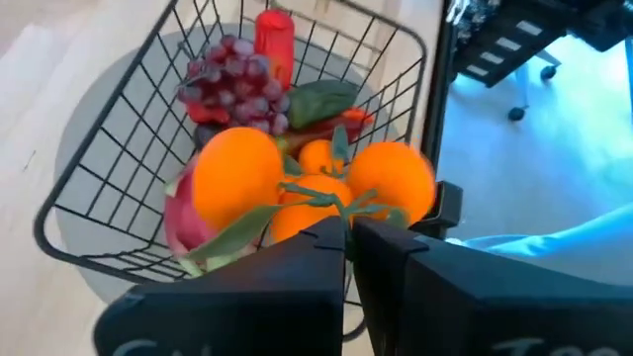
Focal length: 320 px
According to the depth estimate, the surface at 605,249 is 145.9 cm from the camera.
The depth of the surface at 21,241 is 28.9 cm.
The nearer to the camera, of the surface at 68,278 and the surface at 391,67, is the surface at 68,278.
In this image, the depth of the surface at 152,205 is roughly 32.5 cm.
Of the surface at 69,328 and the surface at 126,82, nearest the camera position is the surface at 126,82.
